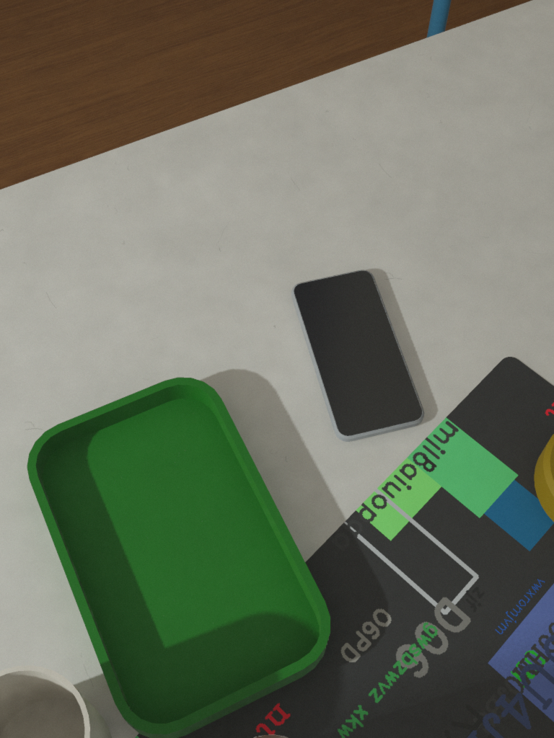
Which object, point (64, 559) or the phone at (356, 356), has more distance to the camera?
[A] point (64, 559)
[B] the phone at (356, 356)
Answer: B
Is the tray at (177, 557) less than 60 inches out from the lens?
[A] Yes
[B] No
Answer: A
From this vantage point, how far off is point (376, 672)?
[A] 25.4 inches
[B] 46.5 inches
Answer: A
